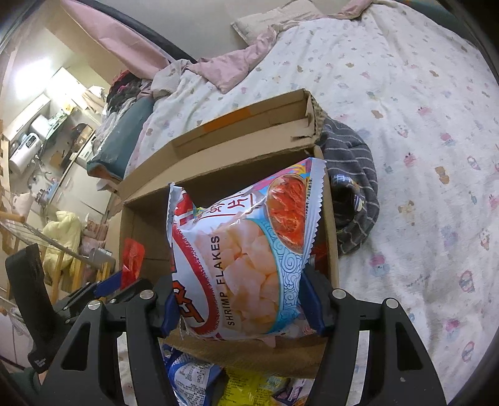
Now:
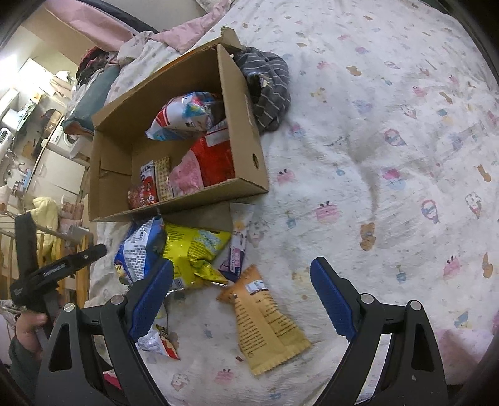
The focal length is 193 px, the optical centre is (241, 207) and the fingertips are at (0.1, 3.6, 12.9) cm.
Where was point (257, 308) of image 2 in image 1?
out of view
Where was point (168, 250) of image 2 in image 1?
[231, 394]
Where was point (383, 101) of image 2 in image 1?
[468, 231]
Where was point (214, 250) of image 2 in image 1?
[275, 389]
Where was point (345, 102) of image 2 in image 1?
[433, 229]
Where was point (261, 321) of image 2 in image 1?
out of view
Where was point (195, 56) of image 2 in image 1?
[278, 155]
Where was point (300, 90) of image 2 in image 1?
[385, 196]
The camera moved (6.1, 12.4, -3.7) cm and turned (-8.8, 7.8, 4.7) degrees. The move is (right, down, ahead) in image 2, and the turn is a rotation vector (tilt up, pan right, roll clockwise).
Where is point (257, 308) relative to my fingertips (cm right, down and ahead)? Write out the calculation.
Match in image 1: out of view, so can't triangulate
Estimated depth ≈ 16.1 cm
Right of the camera ≈ 1.5 cm
Down from the camera ≈ 9.3 cm
Offset = (right, down, depth) - fingertips = (1.5, 9.3, 16.1) - (0.1, 3.6, 12.9) = (1.4, 5.7, 3.2) cm
Between the fingers? no
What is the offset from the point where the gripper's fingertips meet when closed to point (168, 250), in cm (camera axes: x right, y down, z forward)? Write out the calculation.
Match in image 1: (231, 394)
Lens distortion: too large to triangulate
Estimated depth ≈ 18.9 cm
Right of the camera ≈ -7.6 cm
Down from the camera ≈ 4.5 cm
Offset = (right, down, depth) - fingertips = (-7.6, 4.5, 18.9) - (0.1, 3.6, 12.9) = (-7.7, 0.9, 6.0) cm
Between the fingers? no
